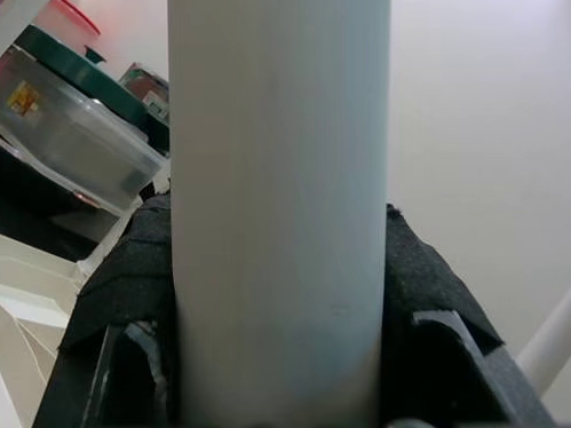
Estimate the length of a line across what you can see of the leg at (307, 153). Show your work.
Real size: about 2.8 cm
Opposite edges: (174, 153), (386, 153)
Apparent size = 386 - 174 = 212 px
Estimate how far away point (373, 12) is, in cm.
5.8
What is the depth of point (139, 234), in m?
0.072
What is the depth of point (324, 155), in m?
0.055
